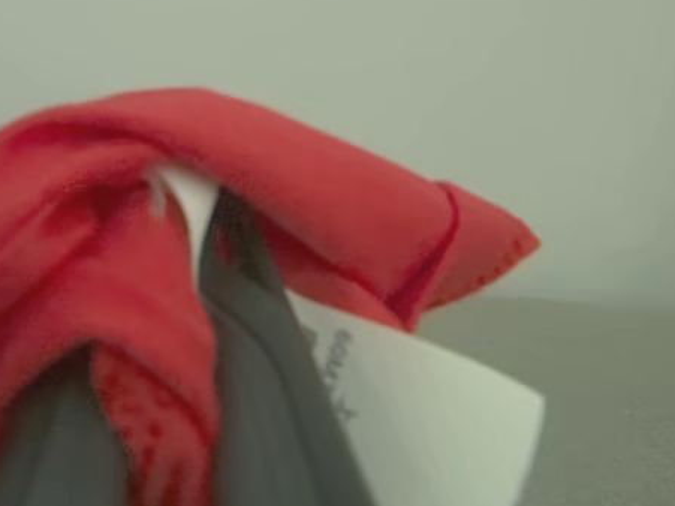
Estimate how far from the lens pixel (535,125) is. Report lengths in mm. Looks like 781 millimeters.
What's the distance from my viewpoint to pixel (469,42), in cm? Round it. Approximately 70 centimeters.
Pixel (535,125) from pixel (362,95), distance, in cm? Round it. It comes to 19 centimeters.
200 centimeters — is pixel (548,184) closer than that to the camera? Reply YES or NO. YES
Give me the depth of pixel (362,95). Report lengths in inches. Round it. I'd estimate 27 inches.
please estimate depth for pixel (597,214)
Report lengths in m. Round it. Maybe 0.88 meters.
